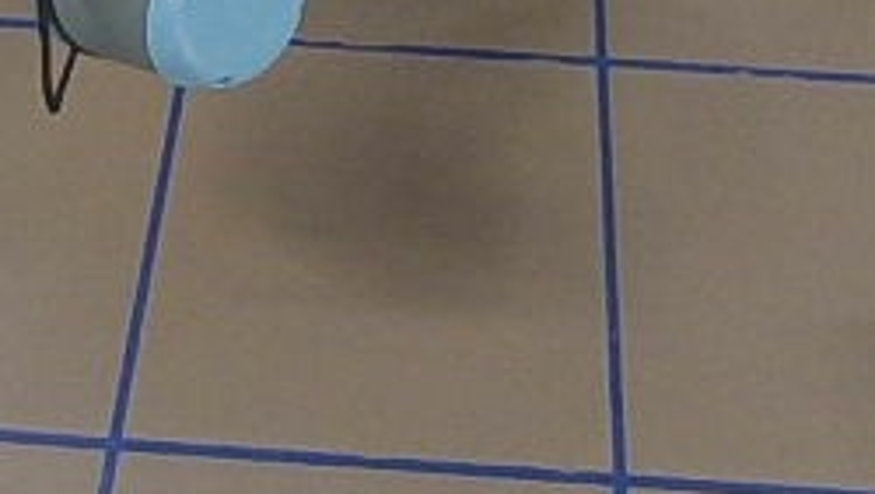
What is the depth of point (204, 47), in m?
0.754
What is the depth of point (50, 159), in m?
1.173
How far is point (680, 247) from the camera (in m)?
1.125
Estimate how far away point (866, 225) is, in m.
1.141
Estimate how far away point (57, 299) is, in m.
1.096
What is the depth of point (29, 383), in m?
1.054
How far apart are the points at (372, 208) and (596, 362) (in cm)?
23.4
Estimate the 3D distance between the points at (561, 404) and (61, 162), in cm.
49.0
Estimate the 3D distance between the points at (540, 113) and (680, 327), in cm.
23.7
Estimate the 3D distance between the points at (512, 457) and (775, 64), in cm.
47.5
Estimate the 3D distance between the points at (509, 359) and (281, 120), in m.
0.305
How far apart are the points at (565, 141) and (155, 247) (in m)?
0.384
